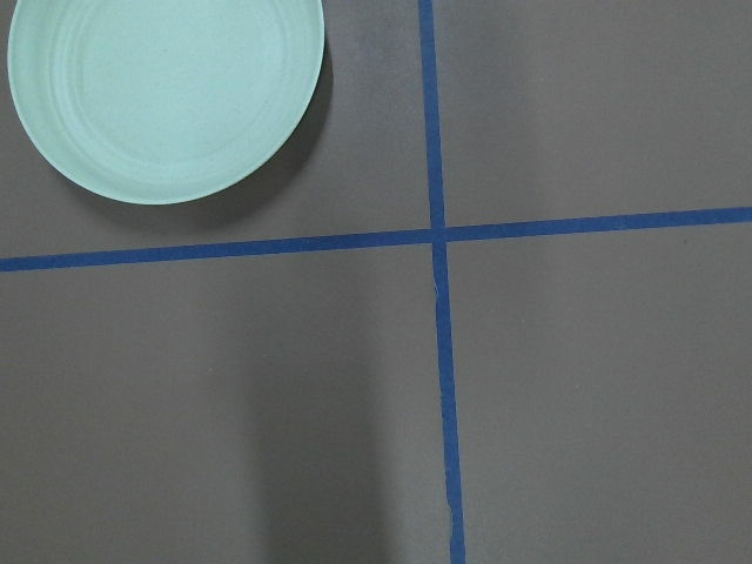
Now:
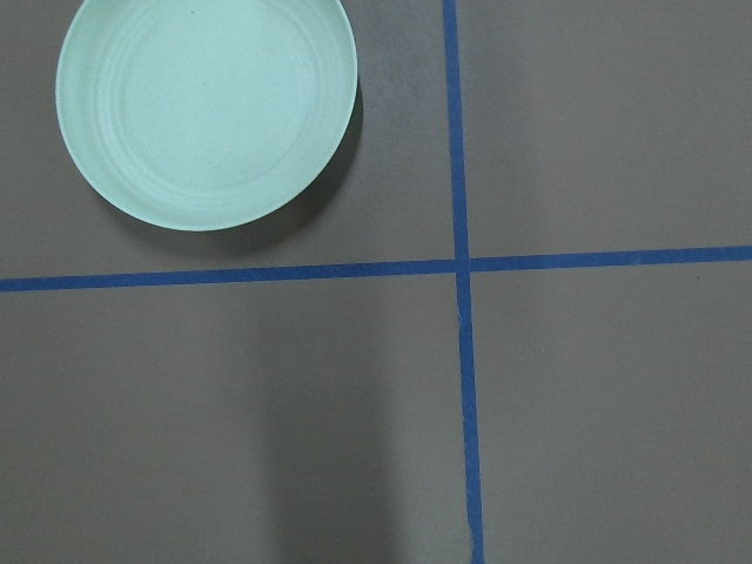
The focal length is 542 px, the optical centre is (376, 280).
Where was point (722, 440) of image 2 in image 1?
[709, 410]
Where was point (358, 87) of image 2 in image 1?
[326, 49]
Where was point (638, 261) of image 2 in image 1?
[622, 226]
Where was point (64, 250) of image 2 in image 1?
[24, 229]
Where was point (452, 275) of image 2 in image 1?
[428, 246]
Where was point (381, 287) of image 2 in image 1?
[354, 260]
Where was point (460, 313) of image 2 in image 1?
[437, 285]
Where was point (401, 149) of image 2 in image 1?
[373, 115]
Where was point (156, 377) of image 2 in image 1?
[124, 359]
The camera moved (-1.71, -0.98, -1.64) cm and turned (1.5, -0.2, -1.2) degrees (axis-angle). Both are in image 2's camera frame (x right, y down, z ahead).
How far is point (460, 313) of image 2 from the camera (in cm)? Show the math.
Match in image 1: (437, 285)
Lens distortion: small
With the camera's turn undone = (437, 285) rotated by (-1.5, 0.2, 1.2) degrees = (439, 300)
Parallax in x = 439 − 460 = -21 px
Pixels from centre = 439 − 376 = 63 px
Depth = (focal length × move right − pixels from centre × move ahead) / parallax = (542 × (-1.71) − 63 × (-1.64)) / (-21) = (-926.82 − (-103.32)) / (-21) = -823.5 / (-21) = 39.2 cm
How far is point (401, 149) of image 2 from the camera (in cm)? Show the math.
Match in image 1: (373, 115)
Lens distortion: small
With the camera's turn undone = (373, 115) rotated by (-1.5, 0.2, 1.2) degrees = (378, 130)
Parallax in x = 378 − 401 = -23 px
Pixels from centre = 378 − 376 = 2 px
Depth = (focal length × move right − pixels from centre × move ahead) / parallax = (542 × (-1.71) − 2 × (-1.64)) / (-23) = (-926.82 − (-3.28)) / (-23) = -923.54 / (-23) = 40.2 cm
